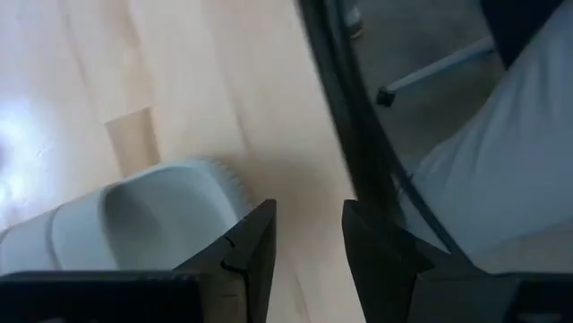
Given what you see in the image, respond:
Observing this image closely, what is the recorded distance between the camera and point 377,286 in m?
0.07

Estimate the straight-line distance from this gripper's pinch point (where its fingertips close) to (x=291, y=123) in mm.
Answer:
70

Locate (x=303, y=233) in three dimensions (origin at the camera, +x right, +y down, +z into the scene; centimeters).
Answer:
(0.9, 4.0, 16.8)

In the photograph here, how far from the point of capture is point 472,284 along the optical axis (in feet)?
0.14

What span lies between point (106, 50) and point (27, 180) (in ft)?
0.34

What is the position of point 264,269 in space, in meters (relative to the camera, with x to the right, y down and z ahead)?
(-0.006, 0.028, 0.077)

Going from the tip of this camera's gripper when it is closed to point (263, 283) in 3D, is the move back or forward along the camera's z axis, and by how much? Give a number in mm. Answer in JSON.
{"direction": "back", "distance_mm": 33}

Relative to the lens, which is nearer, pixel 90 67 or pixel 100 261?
pixel 100 261

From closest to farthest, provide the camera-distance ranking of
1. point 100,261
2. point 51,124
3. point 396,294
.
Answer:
point 396,294
point 100,261
point 51,124

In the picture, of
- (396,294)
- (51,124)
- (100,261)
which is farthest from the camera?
(51,124)

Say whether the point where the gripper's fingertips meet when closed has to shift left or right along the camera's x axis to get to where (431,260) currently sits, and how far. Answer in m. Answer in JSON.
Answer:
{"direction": "right", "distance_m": 0.021}

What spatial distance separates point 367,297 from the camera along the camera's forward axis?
8.2 cm

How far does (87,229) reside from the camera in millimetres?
125

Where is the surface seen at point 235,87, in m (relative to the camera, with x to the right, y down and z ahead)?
(-0.031, -0.044, 0.167)

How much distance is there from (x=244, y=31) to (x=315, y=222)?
116 millimetres

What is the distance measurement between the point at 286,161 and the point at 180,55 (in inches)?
3.48

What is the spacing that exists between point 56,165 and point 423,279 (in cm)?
22.2

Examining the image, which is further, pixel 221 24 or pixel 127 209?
pixel 221 24

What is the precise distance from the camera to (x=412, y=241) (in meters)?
0.07

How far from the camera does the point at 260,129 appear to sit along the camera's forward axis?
168mm

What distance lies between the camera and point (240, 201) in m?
0.14

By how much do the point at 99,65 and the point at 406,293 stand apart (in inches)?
8.00

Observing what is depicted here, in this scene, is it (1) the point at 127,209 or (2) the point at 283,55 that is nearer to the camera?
(1) the point at 127,209

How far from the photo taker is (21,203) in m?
0.19

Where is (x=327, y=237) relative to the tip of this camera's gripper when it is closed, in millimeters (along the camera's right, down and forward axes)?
(12, 23, 56)

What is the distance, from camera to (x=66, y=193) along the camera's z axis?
0.19 meters

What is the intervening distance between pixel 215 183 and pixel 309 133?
0.195ft
